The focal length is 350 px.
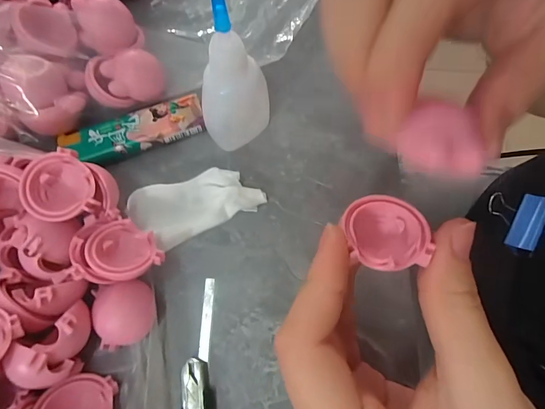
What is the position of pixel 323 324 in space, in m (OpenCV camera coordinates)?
(0.015, 0.036, 0.104)

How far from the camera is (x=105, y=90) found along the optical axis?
186mm

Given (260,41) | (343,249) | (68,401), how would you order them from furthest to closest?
(260,41) → (68,401) → (343,249)

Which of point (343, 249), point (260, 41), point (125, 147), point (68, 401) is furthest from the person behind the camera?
point (260, 41)

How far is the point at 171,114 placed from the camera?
193 mm

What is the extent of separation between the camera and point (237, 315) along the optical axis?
169 millimetres

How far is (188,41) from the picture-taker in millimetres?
222

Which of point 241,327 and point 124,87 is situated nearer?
point 241,327

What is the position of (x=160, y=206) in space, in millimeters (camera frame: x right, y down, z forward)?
(-59, 1, 182)

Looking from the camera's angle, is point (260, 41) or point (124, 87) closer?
point (124, 87)

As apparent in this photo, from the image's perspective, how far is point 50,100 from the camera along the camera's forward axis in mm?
178

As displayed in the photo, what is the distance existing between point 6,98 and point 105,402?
151 mm

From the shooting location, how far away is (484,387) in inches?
4.16

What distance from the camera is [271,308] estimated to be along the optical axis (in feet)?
0.56

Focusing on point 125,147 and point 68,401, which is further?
point 125,147

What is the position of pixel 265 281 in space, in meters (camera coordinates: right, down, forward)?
(-0.003, 0.038, 0.174)

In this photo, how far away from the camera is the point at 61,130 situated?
0.19 meters

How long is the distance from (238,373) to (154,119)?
13.7 cm

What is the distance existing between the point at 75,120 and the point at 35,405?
134 millimetres

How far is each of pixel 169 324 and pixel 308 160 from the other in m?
0.11

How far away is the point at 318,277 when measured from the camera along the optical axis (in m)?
0.11

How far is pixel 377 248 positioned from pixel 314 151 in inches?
3.28

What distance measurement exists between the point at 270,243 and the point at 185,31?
5.81 inches
